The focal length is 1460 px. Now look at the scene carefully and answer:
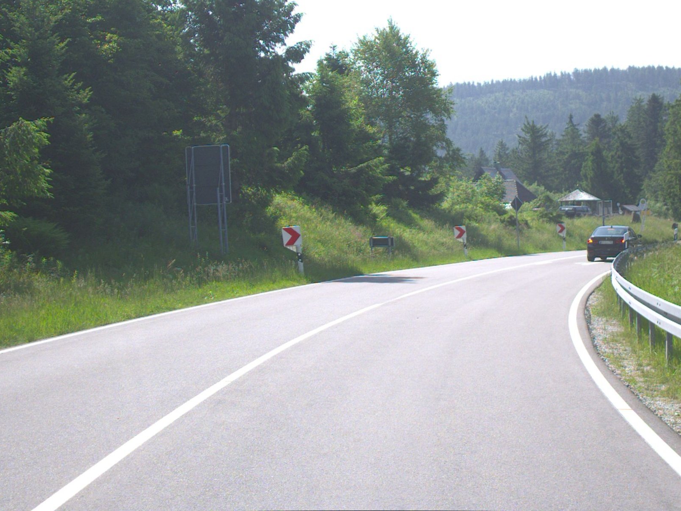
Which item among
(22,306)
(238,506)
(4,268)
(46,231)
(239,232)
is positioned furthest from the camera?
(239,232)

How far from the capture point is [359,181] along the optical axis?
60944mm

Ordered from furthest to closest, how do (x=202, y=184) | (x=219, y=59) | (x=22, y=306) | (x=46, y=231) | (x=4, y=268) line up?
(x=219, y=59) → (x=202, y=184) → (x=46, y=231) → (x=4, y=268) → (x=22, y=306)

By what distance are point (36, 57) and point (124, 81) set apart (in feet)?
23.8

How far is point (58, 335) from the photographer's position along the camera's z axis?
20827 millimetres

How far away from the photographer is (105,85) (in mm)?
41219

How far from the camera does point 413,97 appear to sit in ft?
256

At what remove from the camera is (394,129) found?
7820 cm

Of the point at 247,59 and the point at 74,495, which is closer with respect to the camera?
the point at 74,495

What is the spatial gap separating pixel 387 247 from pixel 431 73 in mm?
25705

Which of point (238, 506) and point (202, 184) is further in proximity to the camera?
point (202, 184)

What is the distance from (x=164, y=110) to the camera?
138 feet

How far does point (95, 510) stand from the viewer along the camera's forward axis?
25.6 ft

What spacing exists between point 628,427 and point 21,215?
916 inches

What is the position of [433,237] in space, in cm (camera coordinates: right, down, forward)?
(418, -79, 6579)

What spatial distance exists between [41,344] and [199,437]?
9531 mm

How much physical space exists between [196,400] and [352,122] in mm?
50672

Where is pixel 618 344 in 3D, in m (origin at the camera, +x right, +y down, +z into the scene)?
(3.68, 1.17, 19.25)

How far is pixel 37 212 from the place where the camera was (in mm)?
36396

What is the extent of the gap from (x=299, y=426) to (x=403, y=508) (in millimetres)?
3233

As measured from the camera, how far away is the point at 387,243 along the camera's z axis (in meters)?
54.7

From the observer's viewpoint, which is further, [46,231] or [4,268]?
[46,231]

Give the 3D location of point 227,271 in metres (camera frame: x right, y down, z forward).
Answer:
(-2.94, 0.40, 37.97)
